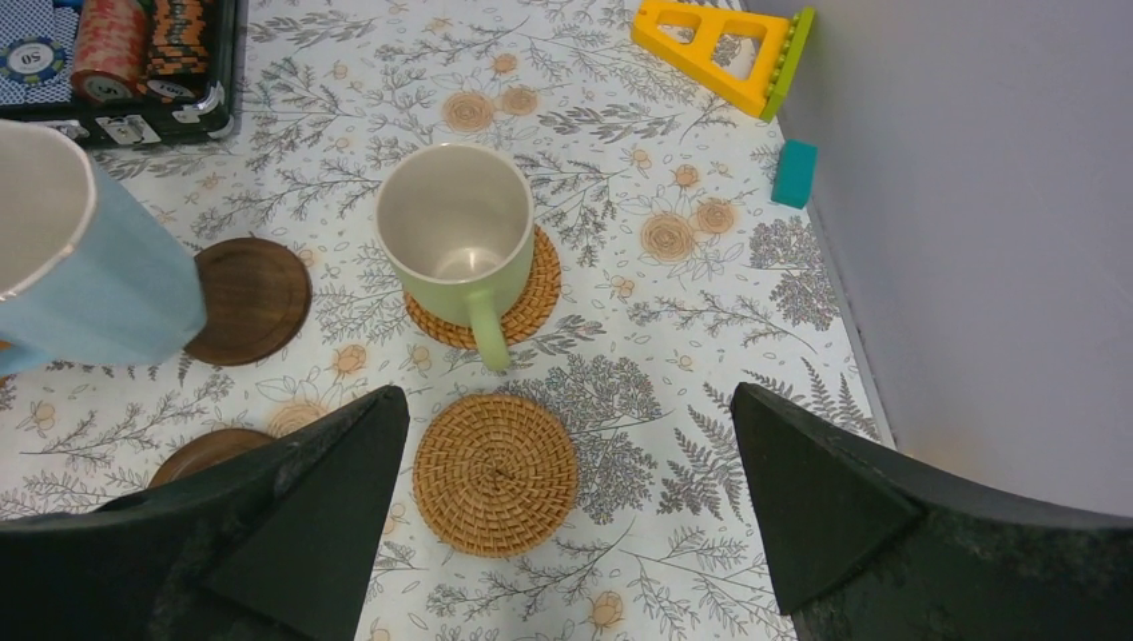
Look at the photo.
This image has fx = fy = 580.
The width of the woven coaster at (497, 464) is 10 centimetres.
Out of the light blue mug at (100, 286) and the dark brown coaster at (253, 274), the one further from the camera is the dark brown coaster.
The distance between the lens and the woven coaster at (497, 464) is 35 centimetres.
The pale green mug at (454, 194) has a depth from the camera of 33 centimetres.
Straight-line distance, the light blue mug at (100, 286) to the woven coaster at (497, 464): 21 centimetres.
